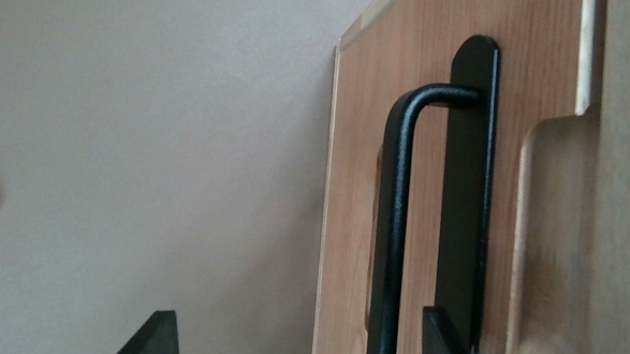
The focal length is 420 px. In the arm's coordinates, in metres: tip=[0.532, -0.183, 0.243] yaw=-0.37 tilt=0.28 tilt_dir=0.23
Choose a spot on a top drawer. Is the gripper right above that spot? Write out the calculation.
Top drawer: at (509, 17)
Spot straight below the gripper: (258, 218)
Error right in the image: about 0.065 m
Error up in the image: about 0.099 m
Image right, in the arm's axes = (cos(yaw), sin(yaw)) = (cos(-0.37), sin(-0.37)) = (0.932, -0.362)
Image up, in the arm's axes = (-sin(yaw), cos(yaw)) = (0.362, 0.932)
Move = error right * image right + error up * image up = 0.065 * (0.932, -0.362) + 0.099 * (0.362, 0.932) = (0.096, 0.069) m
Goal = tip + move = (0.532, -0.183) + (0.096, 0.069) = (0.628, -0.114) m
Distance to move = sqrt(0.096^2 + 0.069^2) = 0.118 m
Lined up (within 0.02 m)? 0.118 >= 0.02, so no
